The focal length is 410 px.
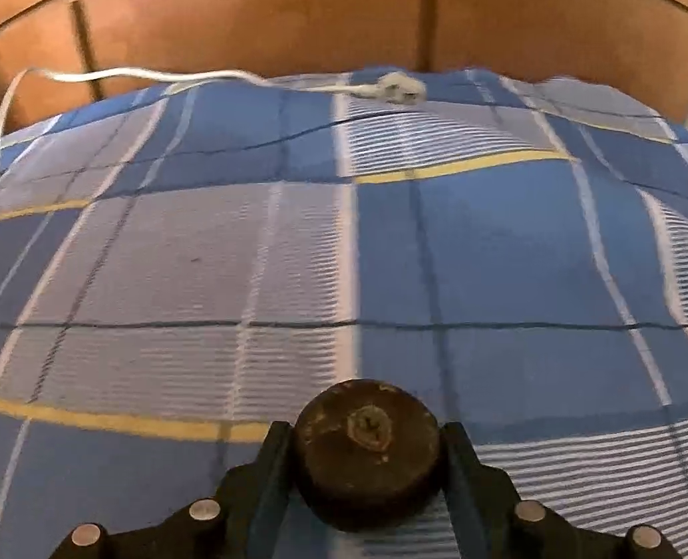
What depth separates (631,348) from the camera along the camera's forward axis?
144 mm

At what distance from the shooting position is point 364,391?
107mm

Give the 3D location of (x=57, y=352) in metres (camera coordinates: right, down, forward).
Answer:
(-0.131, 0.029, 0.151)

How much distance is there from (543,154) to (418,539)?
199mm

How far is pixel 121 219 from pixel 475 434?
8.69 inches

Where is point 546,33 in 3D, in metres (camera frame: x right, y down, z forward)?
(0.214, -0.277, 0.350)

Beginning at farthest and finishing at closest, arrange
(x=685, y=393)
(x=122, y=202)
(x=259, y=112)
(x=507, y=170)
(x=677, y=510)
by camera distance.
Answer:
(x=259, y=112) → (x=122, y=202) → (x=507, y=170) → (x=685, y=393) → (x=677, y=510)

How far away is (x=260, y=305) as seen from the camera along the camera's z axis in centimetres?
16.7

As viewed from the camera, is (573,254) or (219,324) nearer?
(219,324)

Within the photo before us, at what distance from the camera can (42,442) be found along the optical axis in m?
0.119

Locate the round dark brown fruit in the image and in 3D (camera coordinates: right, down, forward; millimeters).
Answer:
(366, 444), at (5, 40, 93)

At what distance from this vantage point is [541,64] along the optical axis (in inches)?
14.81

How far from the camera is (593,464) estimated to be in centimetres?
11.0

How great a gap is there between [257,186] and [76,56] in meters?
0.369

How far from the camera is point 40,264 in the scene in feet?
0.646

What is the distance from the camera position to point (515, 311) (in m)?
0.162

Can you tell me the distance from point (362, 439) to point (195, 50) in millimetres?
437

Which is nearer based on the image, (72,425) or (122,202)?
(72,425)
